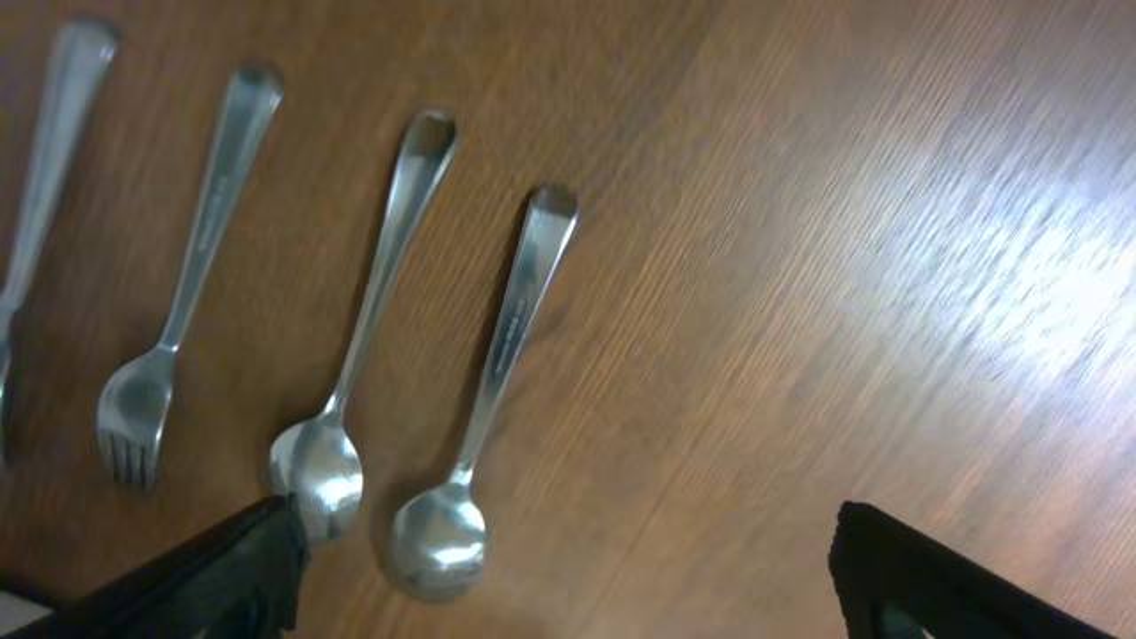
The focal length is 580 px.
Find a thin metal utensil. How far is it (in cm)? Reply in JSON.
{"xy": [139, 387], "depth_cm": 23.9}
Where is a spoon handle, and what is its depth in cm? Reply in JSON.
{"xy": [554, 210], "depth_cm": 22.2}
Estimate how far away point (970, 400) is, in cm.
23.1
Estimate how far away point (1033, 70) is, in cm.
21.2
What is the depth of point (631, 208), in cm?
22.4
